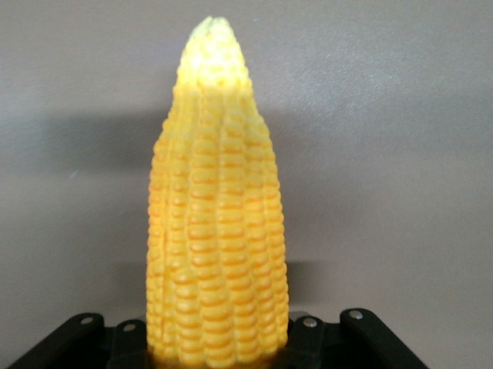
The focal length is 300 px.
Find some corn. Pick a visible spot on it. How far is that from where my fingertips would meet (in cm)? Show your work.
Where the fingertips would meet: at (228, 294), depth ≈ 16.4 cm
Corn: at (216, 287), depth ≈ 9.0 cm
Ahead = object depth - fingertip depth = 9.0 - 16.4 = -7.4 cm
Right of the fingertips ≈ 0.1 cm
Down from the fingertips ≈ -2.9 cm
Distance = √(ahead² + right² + down²) = √((-7.4)² + 0.1² + (-2.9)²) = 7.9 cm
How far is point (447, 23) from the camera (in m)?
0.138
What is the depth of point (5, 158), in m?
0.158
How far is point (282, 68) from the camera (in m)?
0.143
